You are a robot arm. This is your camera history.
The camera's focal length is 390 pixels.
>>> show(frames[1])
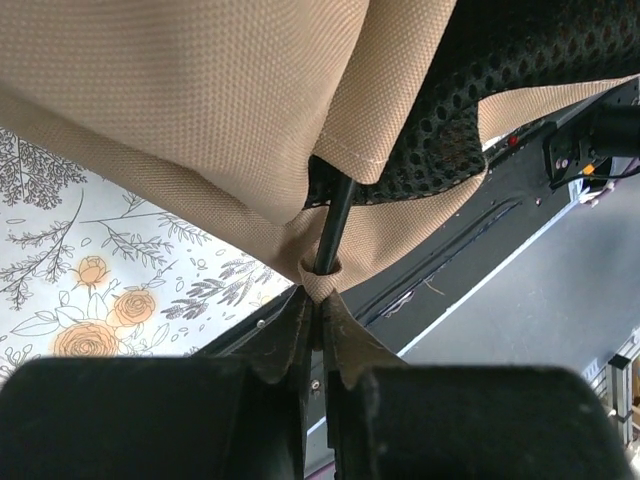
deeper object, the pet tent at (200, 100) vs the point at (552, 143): point at (552, 143)
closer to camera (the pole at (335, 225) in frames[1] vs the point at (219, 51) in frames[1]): point at (219, 51) in frames[1]
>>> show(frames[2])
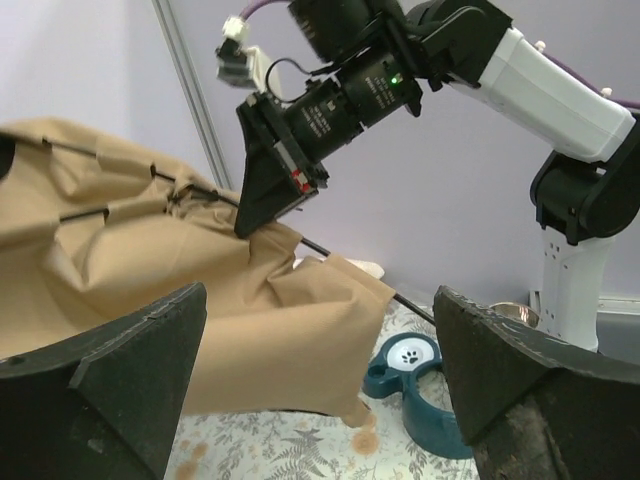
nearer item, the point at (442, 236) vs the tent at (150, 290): tent at (150, 290)
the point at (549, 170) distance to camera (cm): 44.1
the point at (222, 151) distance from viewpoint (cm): 100.0
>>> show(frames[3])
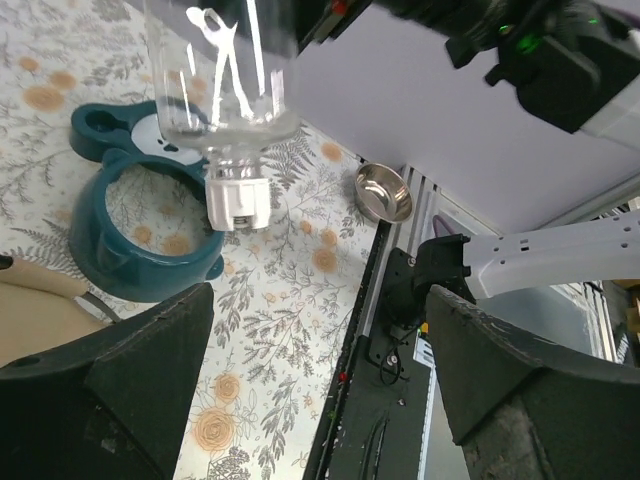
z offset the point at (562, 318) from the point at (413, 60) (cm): 16.5
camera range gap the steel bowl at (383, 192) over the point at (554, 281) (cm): 27.3
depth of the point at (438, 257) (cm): 47.7
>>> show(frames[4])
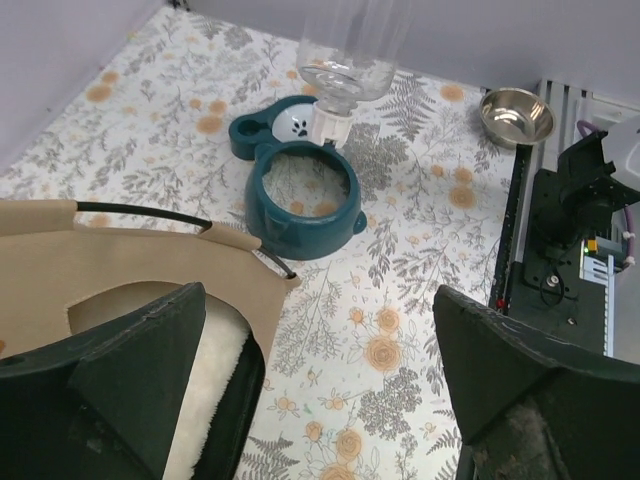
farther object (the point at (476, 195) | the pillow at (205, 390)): point at (476, 195)
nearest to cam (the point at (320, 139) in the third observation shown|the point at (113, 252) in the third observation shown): point at (113, 252) in the third observation shown
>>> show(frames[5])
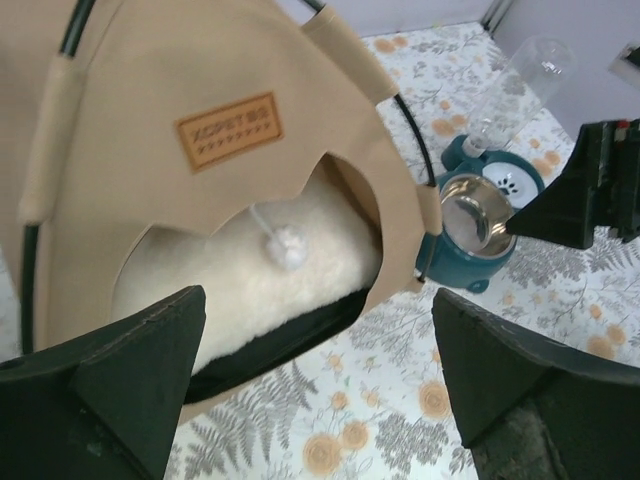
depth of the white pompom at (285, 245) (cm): 33.9
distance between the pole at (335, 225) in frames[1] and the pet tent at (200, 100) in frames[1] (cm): 5.9
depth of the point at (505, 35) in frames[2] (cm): 32.2
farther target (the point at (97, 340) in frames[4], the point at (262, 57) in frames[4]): point at (262, 57) in frames[4]
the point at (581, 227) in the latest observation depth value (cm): 31.9
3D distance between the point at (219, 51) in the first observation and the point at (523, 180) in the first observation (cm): 48.1
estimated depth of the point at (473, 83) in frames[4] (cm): 72.7
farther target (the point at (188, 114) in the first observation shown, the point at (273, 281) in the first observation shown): point at (273, 281) in the first observation shown
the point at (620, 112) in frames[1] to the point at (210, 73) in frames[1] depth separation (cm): 40.6
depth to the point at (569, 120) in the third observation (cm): 26.3
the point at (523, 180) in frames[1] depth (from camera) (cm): 46.6
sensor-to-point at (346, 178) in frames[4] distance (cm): 57.2
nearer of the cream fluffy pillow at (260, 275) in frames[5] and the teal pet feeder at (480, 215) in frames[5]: cream fluffy pillow
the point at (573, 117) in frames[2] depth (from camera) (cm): 36.3
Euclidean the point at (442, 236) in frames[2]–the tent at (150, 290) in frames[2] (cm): 71.1
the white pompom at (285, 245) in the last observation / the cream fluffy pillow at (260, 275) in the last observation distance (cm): 4.2
